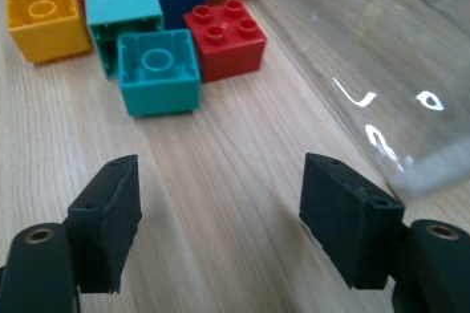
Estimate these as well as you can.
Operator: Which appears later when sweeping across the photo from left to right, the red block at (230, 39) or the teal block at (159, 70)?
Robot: The red block
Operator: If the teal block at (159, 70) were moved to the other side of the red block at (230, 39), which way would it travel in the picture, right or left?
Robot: Right
